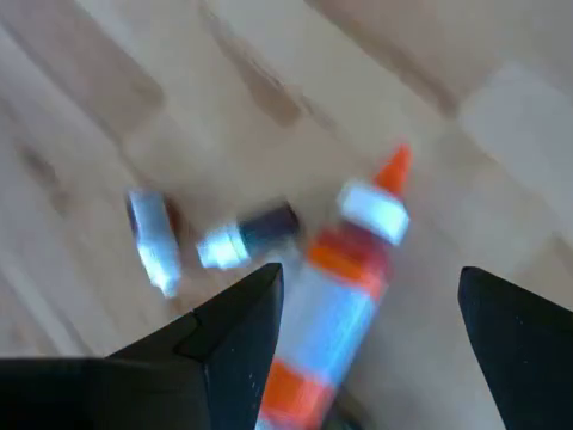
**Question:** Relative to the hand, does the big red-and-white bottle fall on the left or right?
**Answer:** From what I can see, left.

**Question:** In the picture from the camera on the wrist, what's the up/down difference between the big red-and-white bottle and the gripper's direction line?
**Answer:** Move 2.5cm down.

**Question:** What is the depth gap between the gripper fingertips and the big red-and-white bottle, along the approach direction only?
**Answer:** Roughly 3.0cm ahead of the tips.

